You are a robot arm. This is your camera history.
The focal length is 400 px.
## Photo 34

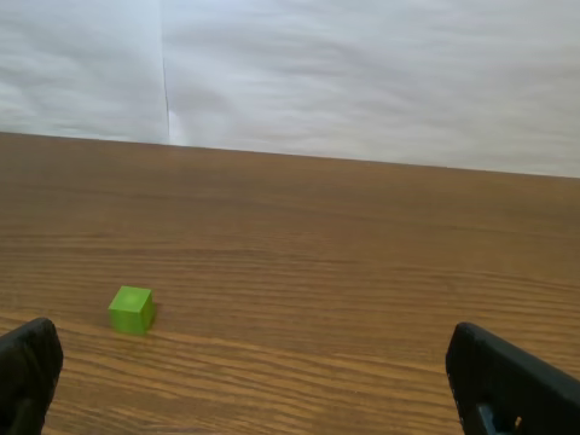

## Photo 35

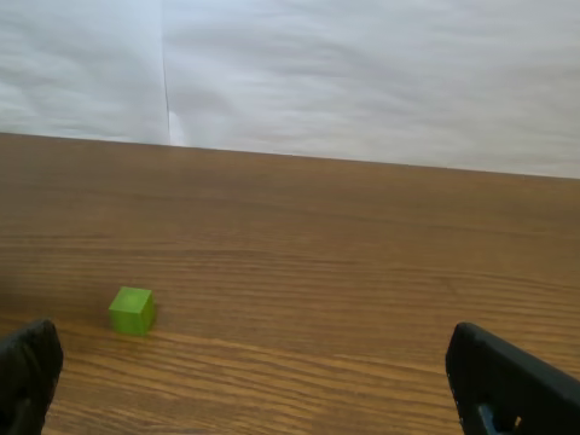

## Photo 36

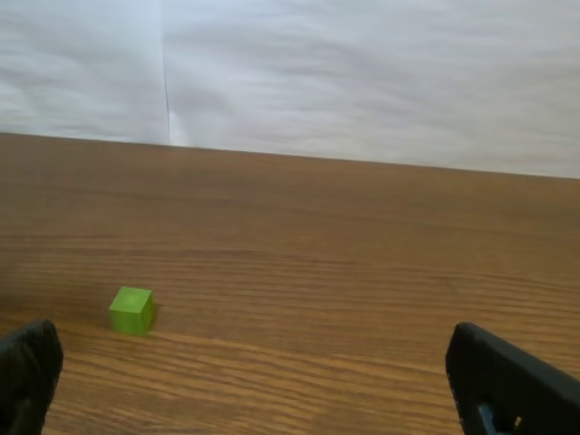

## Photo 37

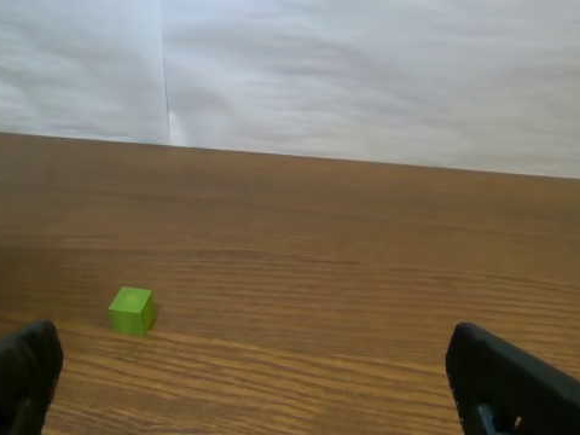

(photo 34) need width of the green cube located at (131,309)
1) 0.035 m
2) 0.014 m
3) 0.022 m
1
